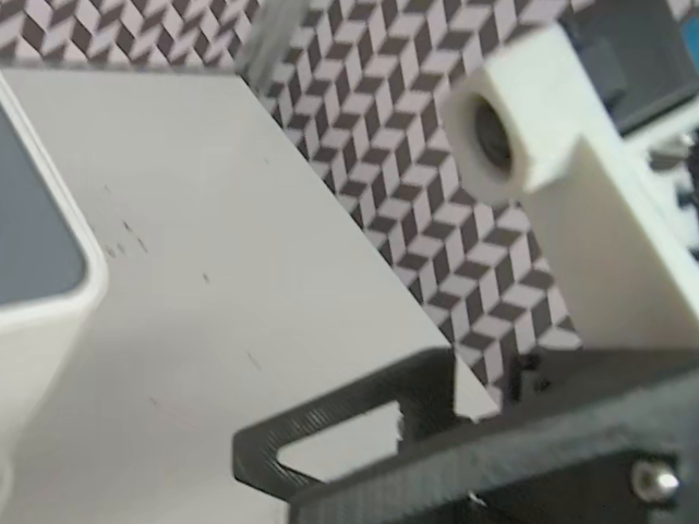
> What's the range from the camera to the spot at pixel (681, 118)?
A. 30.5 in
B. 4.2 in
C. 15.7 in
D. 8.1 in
D
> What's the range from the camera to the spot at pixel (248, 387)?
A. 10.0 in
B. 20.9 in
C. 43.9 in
B
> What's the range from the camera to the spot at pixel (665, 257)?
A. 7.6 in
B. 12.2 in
A
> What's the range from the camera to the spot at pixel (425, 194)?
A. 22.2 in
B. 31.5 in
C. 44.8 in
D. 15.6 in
B
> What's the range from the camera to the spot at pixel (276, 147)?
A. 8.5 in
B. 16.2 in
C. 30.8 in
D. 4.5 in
C
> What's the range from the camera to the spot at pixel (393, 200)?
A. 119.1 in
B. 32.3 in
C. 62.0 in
B
